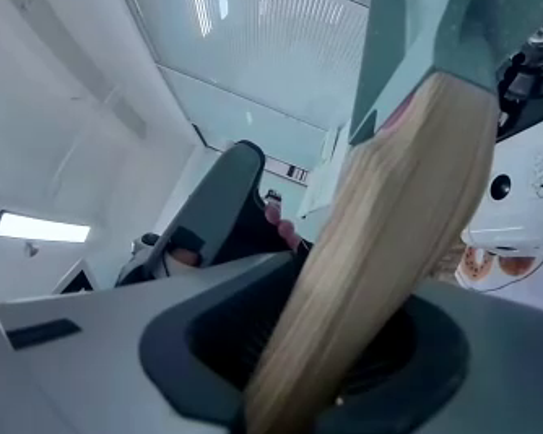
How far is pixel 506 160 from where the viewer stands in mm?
145

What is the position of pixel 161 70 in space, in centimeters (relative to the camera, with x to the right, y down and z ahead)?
(-98.7, -116.5, 179.2)

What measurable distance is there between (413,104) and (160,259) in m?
0.152

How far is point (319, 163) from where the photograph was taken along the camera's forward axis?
188.2 centimetres

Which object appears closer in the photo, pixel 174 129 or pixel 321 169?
pixel 321 169

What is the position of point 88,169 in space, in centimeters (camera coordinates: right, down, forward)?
(-243.8, -46.8, 296.0)

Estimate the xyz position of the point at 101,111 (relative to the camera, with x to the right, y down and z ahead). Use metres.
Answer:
(-2.189, -1.158, 2.665)

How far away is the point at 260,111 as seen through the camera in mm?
1827

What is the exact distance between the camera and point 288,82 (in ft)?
4.317

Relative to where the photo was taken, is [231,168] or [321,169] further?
[321,169]

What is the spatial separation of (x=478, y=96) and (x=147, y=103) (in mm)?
3385

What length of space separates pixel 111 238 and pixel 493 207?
15.047 ft

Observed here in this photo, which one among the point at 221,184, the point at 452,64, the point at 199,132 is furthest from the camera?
the point at 199,132

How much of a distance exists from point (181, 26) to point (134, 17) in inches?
15.57

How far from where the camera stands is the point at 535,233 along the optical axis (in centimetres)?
11.8

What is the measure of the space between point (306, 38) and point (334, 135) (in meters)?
0.804

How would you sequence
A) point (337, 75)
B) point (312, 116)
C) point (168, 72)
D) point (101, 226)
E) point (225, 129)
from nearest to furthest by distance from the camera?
point (337, 75) → point (312, 116) → point (168, 72) → point (225, 129) → point (101, 226)

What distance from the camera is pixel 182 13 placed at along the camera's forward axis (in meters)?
1.034

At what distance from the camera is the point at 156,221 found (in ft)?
12.643

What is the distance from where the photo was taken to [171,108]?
2.552 meters

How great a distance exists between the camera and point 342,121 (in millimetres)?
1510

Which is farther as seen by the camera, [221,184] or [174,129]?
[174,129]

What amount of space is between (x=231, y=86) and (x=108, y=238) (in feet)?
11.300
